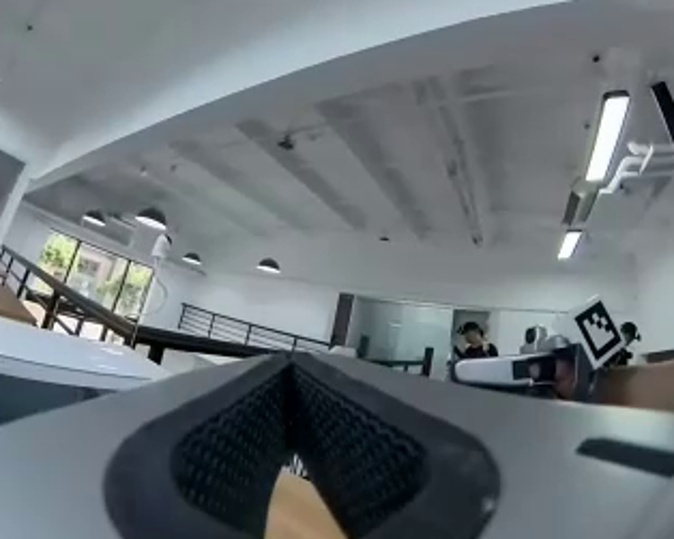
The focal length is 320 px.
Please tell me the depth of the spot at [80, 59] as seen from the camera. 112.5 in
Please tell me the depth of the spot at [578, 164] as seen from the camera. 134.6 in
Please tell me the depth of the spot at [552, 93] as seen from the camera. 98.6 in
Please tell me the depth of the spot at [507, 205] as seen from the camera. 188.5 in
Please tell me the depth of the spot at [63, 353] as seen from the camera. 20.5 in
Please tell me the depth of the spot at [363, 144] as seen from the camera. 163.3 in
